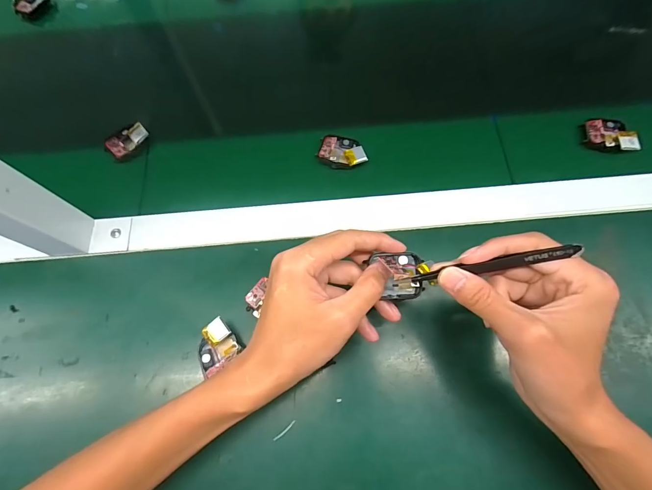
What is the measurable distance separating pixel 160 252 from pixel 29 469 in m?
0.208

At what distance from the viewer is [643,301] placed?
0.323 m

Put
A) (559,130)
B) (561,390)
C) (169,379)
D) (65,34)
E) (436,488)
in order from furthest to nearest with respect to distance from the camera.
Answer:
(65,34), (559,130), (169,379), (436,488), (561,390)

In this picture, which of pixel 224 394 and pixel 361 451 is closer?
pixel 224 394

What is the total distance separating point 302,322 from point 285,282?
1.17 inches

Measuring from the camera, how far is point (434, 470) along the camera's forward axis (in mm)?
287

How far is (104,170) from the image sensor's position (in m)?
0.384

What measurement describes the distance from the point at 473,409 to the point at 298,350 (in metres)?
0.185

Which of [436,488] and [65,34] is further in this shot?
[65,34]

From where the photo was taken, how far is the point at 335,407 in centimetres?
30.4

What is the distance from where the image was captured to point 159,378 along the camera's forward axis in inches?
12.40

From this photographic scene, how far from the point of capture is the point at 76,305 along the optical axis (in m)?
0.340

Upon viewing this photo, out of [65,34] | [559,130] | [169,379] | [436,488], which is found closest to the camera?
[436,488]

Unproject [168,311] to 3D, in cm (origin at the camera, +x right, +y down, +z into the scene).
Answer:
(-15.4, 6.5, 33.7)

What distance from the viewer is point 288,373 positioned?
0.227 meters

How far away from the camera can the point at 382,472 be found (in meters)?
0.287

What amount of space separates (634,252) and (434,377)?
0.246 meters

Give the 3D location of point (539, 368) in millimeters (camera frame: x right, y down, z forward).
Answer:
(130, 75, 208)

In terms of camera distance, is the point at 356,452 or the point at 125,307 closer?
the point at 356,452

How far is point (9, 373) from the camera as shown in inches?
12.59

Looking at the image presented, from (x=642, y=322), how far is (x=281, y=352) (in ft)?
1.108

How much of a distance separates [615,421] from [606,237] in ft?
0.702

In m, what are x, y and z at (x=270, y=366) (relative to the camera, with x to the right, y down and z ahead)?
(-0.037, 0.081, 0.229)
